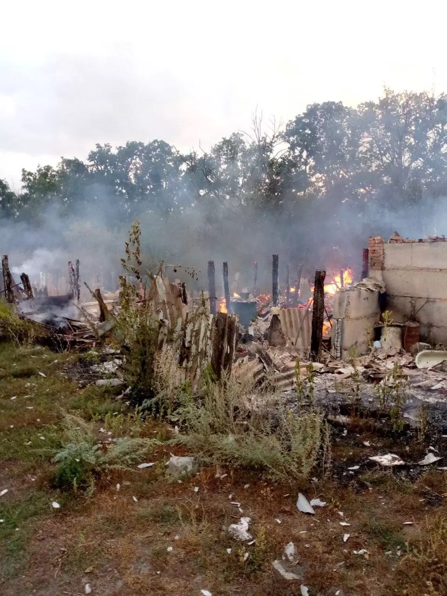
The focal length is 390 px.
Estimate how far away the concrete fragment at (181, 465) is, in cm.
401.6
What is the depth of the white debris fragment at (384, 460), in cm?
407.4
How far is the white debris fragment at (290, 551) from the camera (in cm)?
287.5
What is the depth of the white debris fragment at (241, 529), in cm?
313.7
